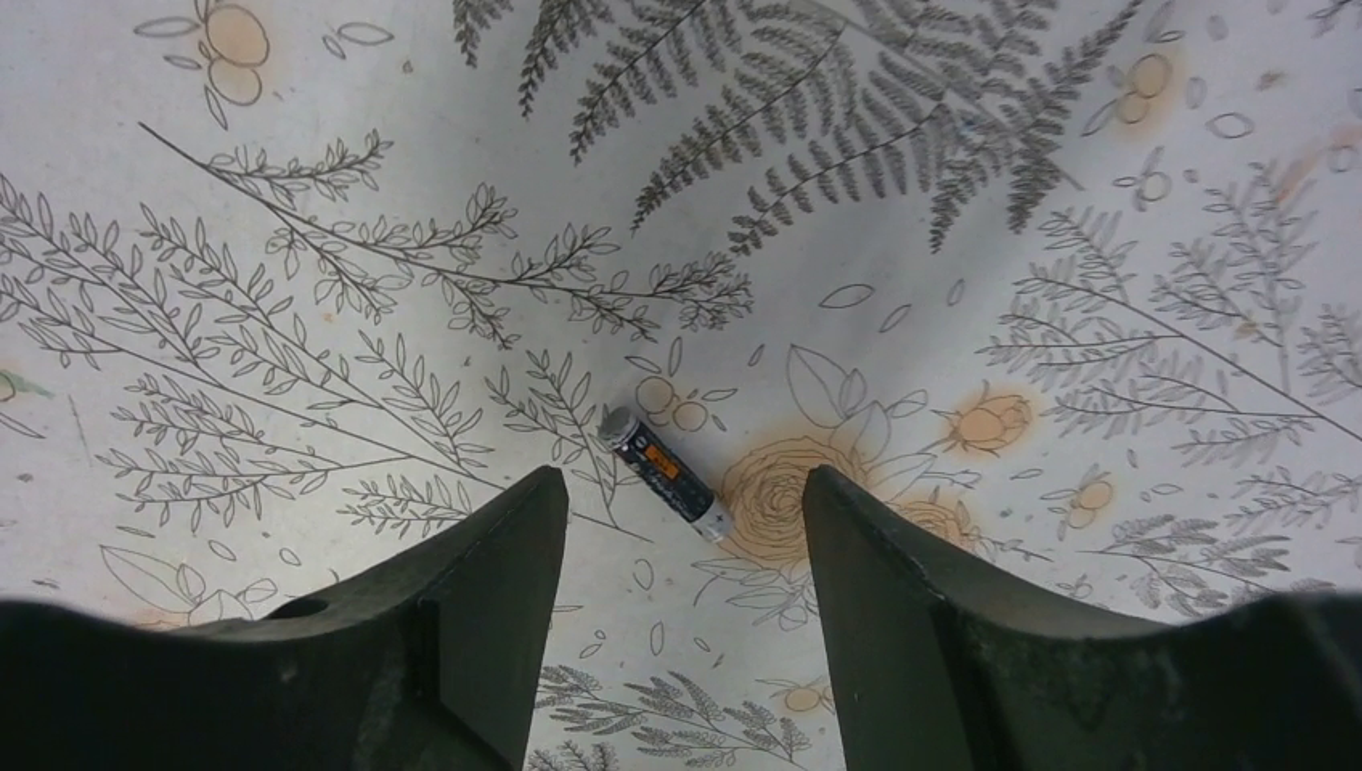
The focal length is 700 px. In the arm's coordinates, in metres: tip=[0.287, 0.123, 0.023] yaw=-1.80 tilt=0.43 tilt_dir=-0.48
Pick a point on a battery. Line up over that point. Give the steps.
Battery: at (632, 440)
Where the gripper would land: (674, 429)
Error right in the picture ≈ -0.011 m
Error up in the picture ≈ 0.003 m
Picture right, in the arm's axes = (cos(yaw), sin(yaw)) = (cos(-1.80), sin(-1.80)) = (-0.227, -0.974)
Picture up, in the arm's axes = (-sin(yaw), cos(yaw)) = (0.974, -0.227)
Move = error right × picture right + error up × picture up = -0.011 × (-0.227, -0.974) + 0.003 × (0.974, -0.227) = (0.005, 0.010) m
New position = tip + move = (0.287, 0.123) + (0.005, 0.010) = (0.292, 0.133) m
Distance to move = √(0.005² + 0.010²) = 0.011 m
Already lined up (within 0.02 m)? 0.011 < 0.02, so yes
